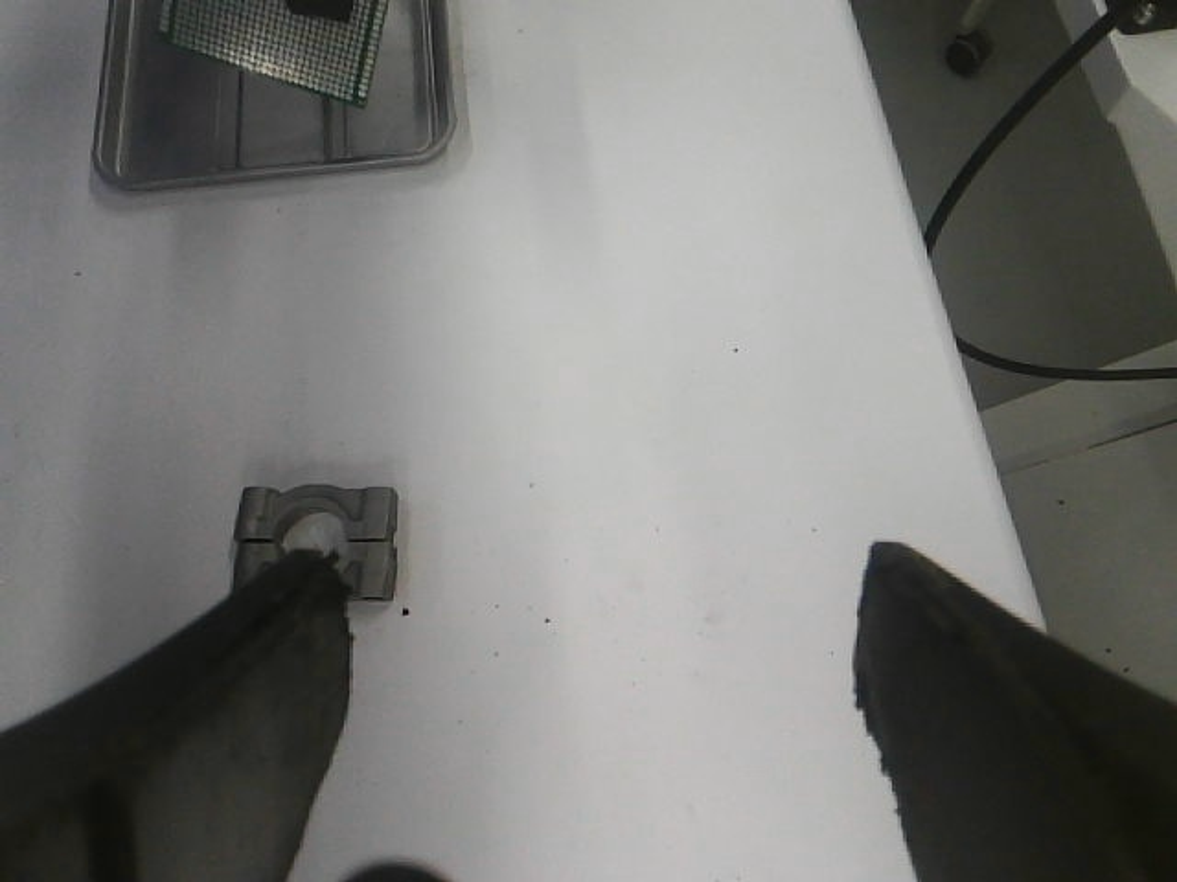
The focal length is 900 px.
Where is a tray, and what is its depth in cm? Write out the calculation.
Pixel: (186, 120)
Opposite edges: (100, 94), (451, 94)
Size in pixels = 451 - 100 = 351 px
True size: about 14.4 cm
Distance from the camera = focal length * true size / size in pixels = 900 * 14.4 / 351 = 36.9 cm
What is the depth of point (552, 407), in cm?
33.1
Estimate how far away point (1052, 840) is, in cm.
7.3
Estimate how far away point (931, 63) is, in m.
1.300
